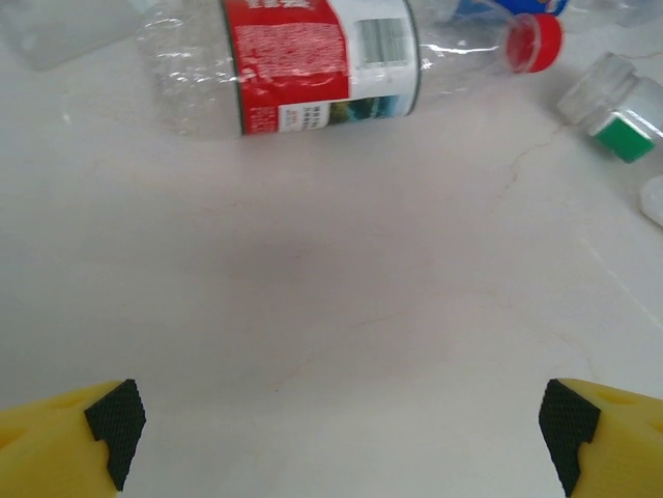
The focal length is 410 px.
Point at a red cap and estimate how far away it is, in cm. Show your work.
Position in the image: (534, 42)
Edges: (506, 43), (561, 43)
Span in pixels = 561 − 506 = 55 px
Real span ≈ 3.0 cm
Distance = focal length × real span / span in pixels = 410 × 3.0 / 55 = 22.4 cm
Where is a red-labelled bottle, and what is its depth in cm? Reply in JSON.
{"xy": [321, 62], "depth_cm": 18.4}
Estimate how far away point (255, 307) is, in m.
0.19
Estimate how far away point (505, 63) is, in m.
0.26
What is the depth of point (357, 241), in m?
0.21
